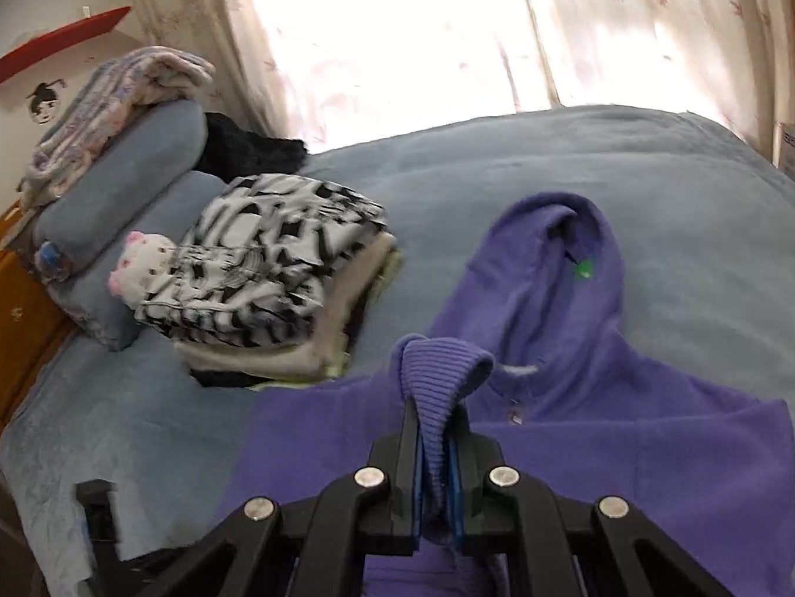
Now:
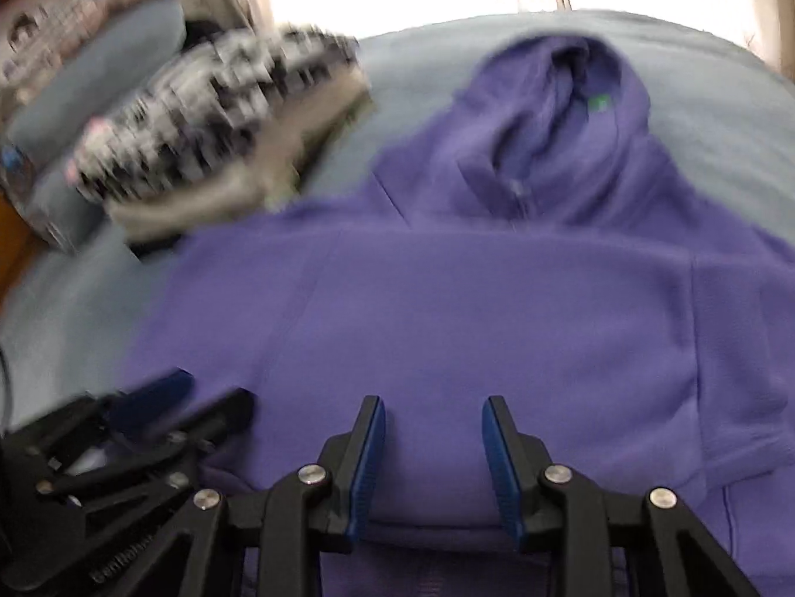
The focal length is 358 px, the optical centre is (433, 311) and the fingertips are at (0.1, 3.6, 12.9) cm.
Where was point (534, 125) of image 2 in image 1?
[533, 305]
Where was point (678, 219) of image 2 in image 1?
[630, 390]
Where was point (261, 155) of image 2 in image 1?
[320, 330]
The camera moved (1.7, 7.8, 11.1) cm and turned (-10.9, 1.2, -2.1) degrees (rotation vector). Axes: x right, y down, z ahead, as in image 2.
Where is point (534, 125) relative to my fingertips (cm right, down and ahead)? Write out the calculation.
In image 1: (533, 305)
Lens distortion: too large to triangulate
Depth: about 23.9 cm
Right of the camera: about 7.8 cm
Down from the camera: about -14.2 cm
Offset = (right, down, depth) - fingertips = (7.8, -14.2, 23.9) - (0.1, 3.6, 12.9) = (7.7, -17.8, 11.0) cm
Is that point where the fingertips would close? no
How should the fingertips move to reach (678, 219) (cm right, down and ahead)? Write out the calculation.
In image 1: (630, 390)
Lens distortion: too large to triangulate
Depth: about 17.4 cm
Right of the camera: about 14.9 cm
Down from the camera: about -5.6 cm
Offset = (right, down, depth) - fingertips = (14.9, -5.6, 17.4) - (0.1, 3.6, 12.9) = (14.8, -9.2, 4.5) cm
Is that point where the fingertips would close? no
